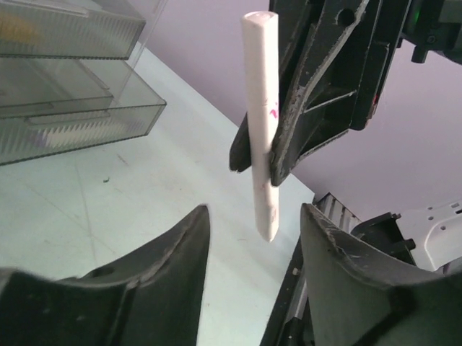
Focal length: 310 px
<question>In a straight line, how far is the plain white marker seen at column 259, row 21 from the fingertips? Report lengths in inches.</question>
<answer>3.3 in</answer>
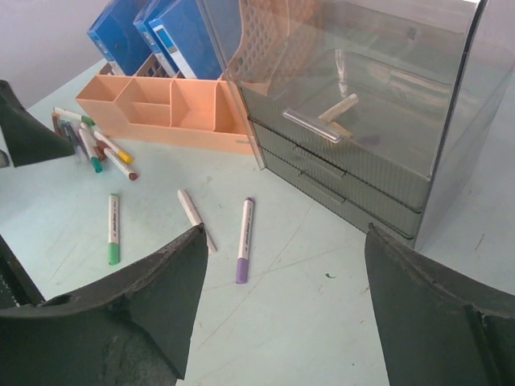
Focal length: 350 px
<question>In a straight line, how far is the purple marker seen at column 245, row 237 from the fingertips? Report lengths in inches.</question>
<answer>12.2 in</answer>
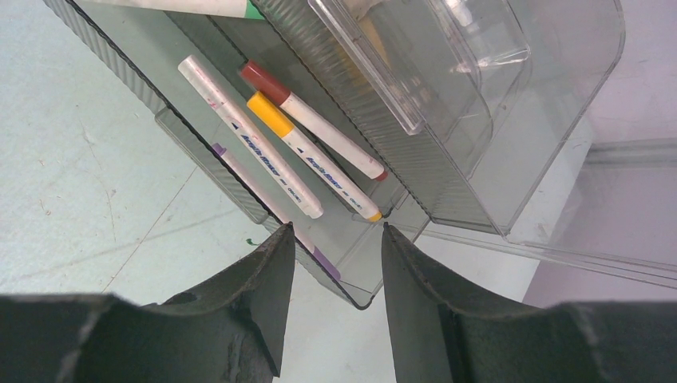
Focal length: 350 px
<question>In a straight line, how far is the red-capped marker seen at column 267, row 84 from the fingertips? Report lengths in inches.</question>
<answer>4.3 in</answer>
